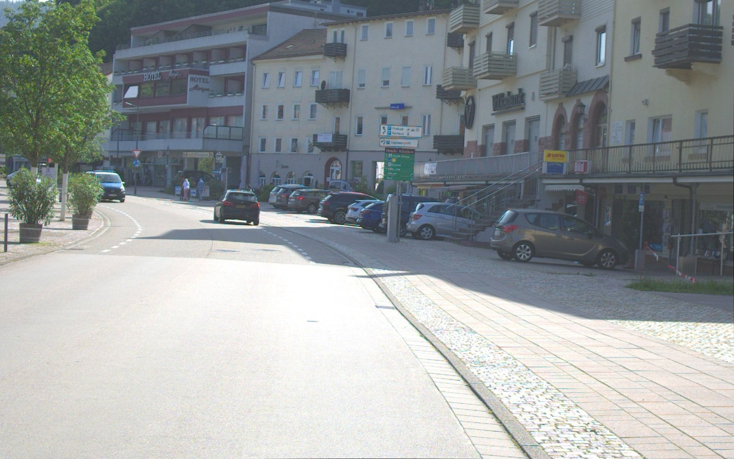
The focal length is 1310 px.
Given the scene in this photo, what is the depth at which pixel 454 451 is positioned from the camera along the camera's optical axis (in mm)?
8295

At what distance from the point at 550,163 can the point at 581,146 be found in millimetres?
3222

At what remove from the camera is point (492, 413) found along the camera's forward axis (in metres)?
10.1

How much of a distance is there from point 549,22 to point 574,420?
159ft

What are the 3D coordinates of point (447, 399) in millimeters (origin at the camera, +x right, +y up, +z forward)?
(671, -1409, 10638)

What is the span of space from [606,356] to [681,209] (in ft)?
98.7

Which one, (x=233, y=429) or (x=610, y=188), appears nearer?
(x=233, y=429)

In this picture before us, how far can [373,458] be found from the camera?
26.5ft

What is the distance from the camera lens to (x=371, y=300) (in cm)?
2218

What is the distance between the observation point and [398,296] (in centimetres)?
2351

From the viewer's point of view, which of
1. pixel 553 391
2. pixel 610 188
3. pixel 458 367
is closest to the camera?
pixel 553 391

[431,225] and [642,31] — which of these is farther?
[431,225]

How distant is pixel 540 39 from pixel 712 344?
151 ft

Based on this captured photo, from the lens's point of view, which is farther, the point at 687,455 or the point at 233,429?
the point at 233,429

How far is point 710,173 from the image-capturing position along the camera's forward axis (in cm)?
3495

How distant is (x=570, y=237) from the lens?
127ft

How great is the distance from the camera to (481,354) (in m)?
14.2

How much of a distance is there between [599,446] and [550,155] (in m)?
43.5

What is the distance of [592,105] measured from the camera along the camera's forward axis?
51851 millimetres

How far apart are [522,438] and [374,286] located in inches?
654

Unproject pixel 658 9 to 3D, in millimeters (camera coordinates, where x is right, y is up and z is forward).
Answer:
(10333, 7517, 46036)

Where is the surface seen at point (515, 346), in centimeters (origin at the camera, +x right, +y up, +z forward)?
(175, -140, 1520)

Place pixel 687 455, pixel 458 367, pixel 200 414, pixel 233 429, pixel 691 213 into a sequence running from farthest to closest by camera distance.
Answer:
pixel 691 213 → pixel 458 367 → pixel 200 414 → pixel 233 429 → pixel 687 455
